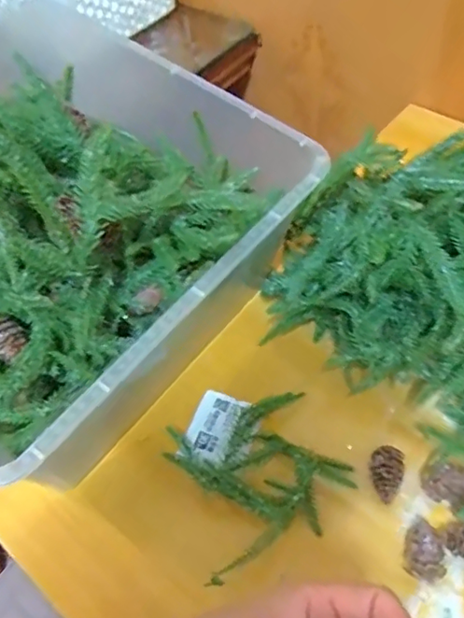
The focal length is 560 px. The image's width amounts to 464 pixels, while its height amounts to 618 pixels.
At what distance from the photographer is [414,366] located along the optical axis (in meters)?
0.380

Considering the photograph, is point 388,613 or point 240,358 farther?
point 240,358

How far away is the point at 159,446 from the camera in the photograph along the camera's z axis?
0.413m

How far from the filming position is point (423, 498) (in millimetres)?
370

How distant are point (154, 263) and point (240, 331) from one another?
12.6cm

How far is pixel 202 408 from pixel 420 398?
0.163 m

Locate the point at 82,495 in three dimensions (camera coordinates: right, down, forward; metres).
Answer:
(-0.105, 0.132, 0.396)

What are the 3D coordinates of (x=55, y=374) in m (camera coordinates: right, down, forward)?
(-0.110, 0.041, 0.352)

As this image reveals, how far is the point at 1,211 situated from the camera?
0.312 meters

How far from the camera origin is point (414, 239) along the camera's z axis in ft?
1.247

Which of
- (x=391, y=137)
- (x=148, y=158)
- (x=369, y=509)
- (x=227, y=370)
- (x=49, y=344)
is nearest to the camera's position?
(x=49, y=344)

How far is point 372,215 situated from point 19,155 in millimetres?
232

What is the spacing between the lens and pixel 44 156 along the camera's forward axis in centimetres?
38.9

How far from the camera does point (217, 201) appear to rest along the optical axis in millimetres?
384

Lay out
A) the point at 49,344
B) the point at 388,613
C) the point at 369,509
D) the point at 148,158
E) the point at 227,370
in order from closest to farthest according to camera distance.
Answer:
the point at 388,613 < the point at 49,344 < the point at 369,509 < the point at 148,158 < the point at 227,370

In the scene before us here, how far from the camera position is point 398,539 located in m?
0.357

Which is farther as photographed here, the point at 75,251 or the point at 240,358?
the point at 240,358

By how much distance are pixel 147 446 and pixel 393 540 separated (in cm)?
18.2

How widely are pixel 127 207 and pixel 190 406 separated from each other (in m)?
0.185

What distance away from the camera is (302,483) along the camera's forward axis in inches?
14.30

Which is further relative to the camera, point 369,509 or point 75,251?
point 369,509

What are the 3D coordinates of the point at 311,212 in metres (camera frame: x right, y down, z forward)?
(0.058, -0.070, 0.405)

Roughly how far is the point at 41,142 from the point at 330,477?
30.1cm
